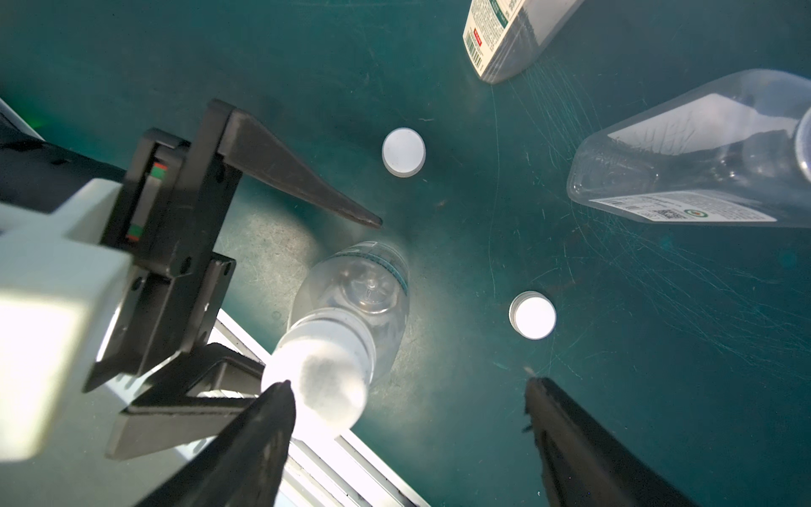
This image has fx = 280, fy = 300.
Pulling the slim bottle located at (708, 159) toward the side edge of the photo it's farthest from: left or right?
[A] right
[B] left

[B] left

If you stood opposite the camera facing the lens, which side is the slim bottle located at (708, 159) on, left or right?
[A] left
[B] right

[A] left

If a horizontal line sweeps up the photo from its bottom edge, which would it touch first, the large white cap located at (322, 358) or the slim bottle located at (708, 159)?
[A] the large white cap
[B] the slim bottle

[A] the large white cap

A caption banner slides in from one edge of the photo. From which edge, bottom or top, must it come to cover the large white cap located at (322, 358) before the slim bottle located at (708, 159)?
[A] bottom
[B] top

[A] bottom

